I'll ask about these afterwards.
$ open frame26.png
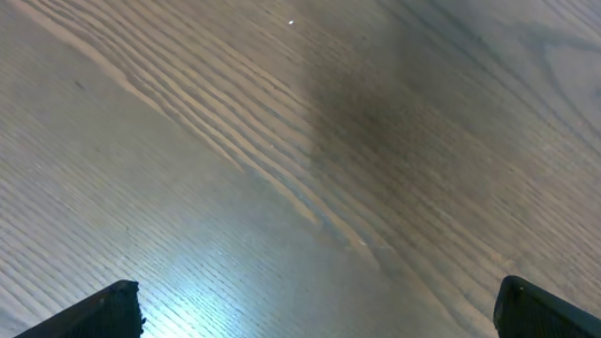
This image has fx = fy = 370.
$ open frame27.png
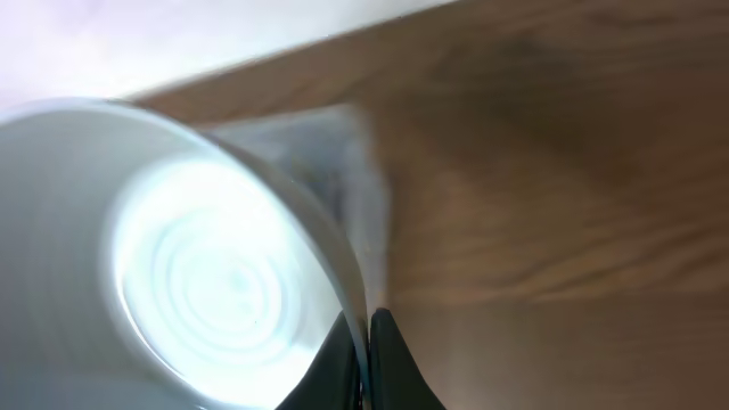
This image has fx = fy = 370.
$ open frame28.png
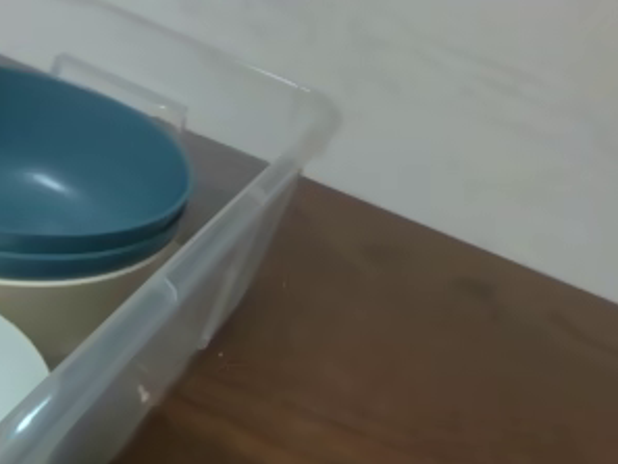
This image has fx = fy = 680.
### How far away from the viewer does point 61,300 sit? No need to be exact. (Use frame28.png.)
It's 276mm away.

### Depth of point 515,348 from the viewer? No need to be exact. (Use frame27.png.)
That's 329mm.

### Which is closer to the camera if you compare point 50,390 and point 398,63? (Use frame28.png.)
Point 50,390, it seems.

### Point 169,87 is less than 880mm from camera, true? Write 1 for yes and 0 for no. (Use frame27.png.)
1

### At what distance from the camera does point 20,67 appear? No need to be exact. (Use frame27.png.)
The camera is 515mm from point 20,67.

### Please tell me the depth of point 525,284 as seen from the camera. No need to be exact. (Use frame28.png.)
598mm.

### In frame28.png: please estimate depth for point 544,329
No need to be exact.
Around 537mm.

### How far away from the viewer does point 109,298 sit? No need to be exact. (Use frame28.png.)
I'd estimate 293mm.

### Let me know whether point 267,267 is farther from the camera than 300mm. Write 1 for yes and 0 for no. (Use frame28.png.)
1

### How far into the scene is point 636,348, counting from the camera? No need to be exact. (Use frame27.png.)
About 299mm from the camera.

